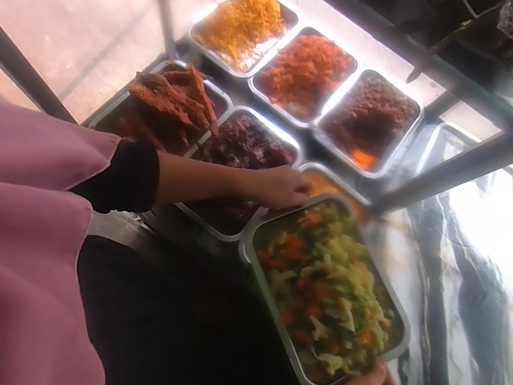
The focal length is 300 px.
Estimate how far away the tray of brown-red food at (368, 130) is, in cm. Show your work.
Opposite edges: (396, 86), (341, 160)
Physical size ≈ 20.6 cm
Size in pixels = √((396 - 341)² + (160 - 86)²) = 92 px
Distance = focal length × physical size / size in pixels = 300 × 20.6 / 92 = 67.2 cm
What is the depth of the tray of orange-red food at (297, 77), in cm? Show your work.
Opposite edges: (333, 40), (274, 110)
Physical size ≈ 20.6 cm
Size in pixels = √((333 - 274)² + (110 - 40)²) = 92 px
Distance = focal length × physical size / size in pixels = 300 × 20.6 / 92 = 67.2 cm
